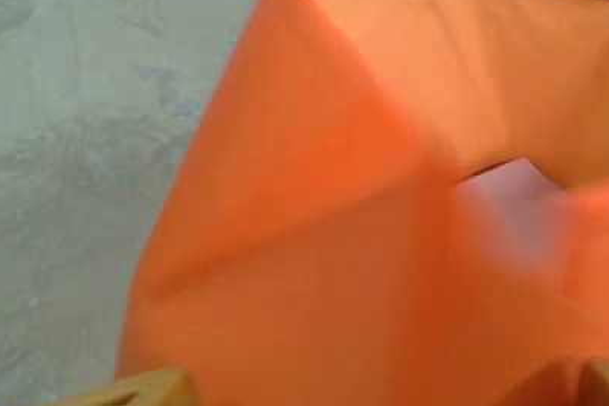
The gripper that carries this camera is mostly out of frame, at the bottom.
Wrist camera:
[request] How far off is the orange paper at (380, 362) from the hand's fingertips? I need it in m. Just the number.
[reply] 0.010
